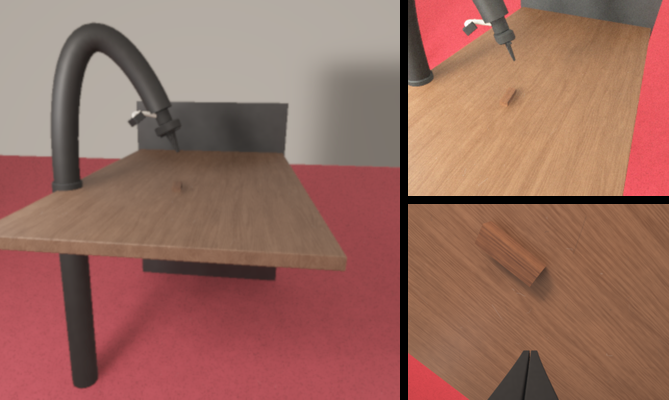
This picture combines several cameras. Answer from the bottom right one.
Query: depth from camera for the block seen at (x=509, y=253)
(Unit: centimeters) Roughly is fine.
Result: 20 centimeters
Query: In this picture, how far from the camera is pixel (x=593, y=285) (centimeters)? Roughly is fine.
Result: 21 centimeters
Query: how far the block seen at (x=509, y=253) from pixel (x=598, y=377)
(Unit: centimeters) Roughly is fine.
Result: 21 centimeters
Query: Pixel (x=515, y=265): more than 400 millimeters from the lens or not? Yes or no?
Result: No
